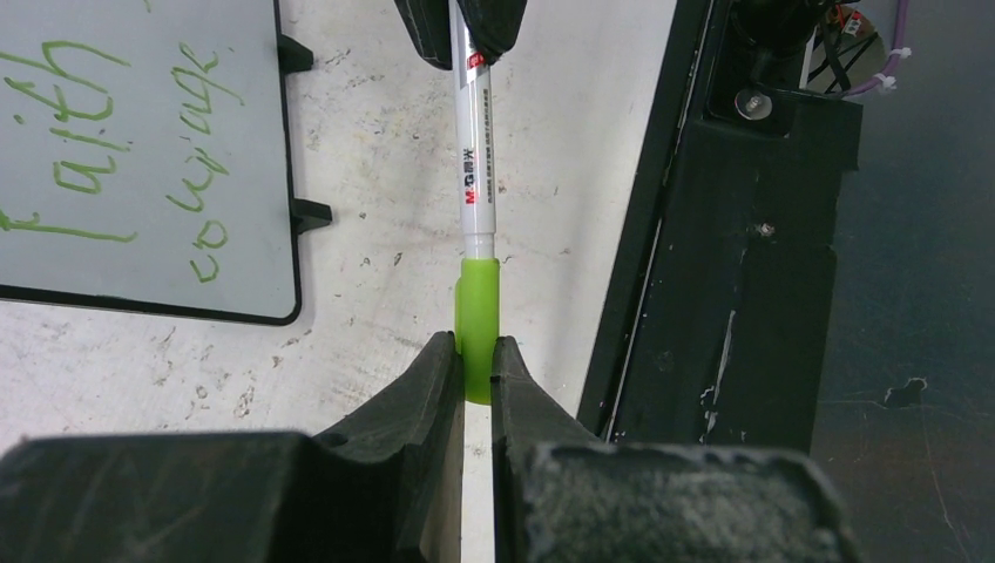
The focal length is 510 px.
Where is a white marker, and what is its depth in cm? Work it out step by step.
Location: (471, 70)
Opposite edges: (469, 35), (481, 258)
Apparent span = sqrt((481 - 469)^2 + (258 - 35)^2) = 223 px
Real span: about 5.8 cm
Distance from the camera = focal length * real span / apparent span = 510 * 5.8 / 223 = 13.3 cm
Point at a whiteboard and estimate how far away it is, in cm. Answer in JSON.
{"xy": [147, 190], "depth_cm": 26.6}
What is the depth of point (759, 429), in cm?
34.9
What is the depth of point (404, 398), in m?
0.094
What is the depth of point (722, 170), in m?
0.398
